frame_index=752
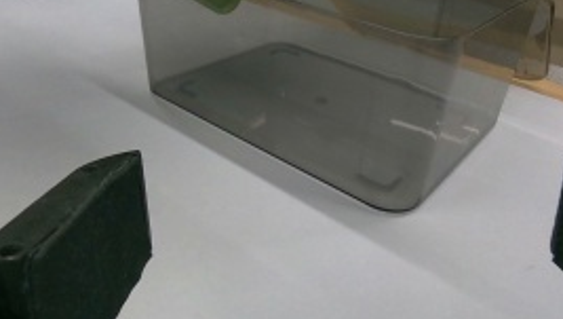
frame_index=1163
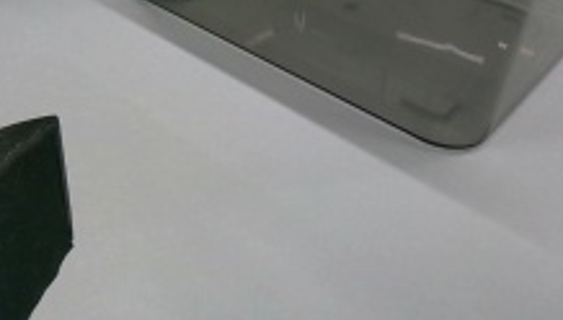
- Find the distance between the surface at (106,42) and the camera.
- I'd estimate 11.2 inches.
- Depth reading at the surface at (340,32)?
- Roughly 9.3 inches.
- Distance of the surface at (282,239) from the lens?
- About 7.7 inches from the camera.
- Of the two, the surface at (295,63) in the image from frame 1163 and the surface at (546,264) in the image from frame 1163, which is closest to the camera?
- Going with the surface at (546,264) in the image from frame 1163.
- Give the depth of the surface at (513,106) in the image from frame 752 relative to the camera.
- The depth is 14.1 inches.
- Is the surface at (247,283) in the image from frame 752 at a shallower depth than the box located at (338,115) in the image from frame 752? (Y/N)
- Y
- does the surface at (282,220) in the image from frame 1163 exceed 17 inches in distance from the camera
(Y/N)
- N
